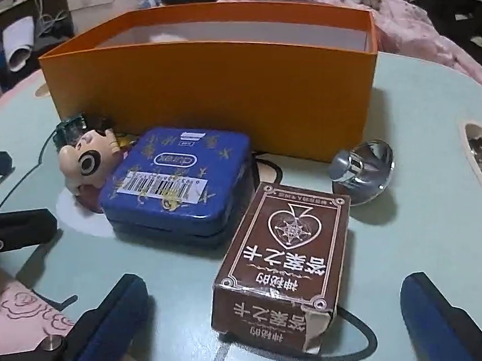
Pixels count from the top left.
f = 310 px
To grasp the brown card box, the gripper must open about 40 mm.
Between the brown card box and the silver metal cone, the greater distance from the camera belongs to the silver metal cone.
